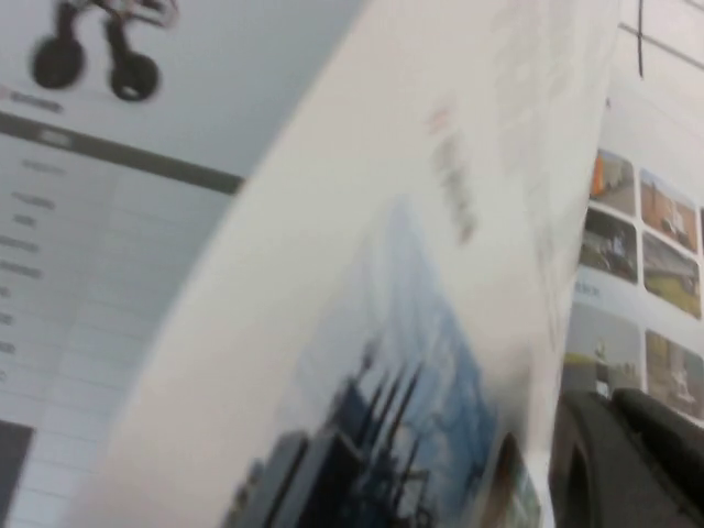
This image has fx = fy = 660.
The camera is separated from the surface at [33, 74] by 251 mm.
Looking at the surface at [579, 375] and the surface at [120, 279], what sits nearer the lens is the surface at [120, 279].
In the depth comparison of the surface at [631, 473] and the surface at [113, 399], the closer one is the surface at [631, 473].
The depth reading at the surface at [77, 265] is 228 mm.
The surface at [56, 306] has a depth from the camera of 221 mm.
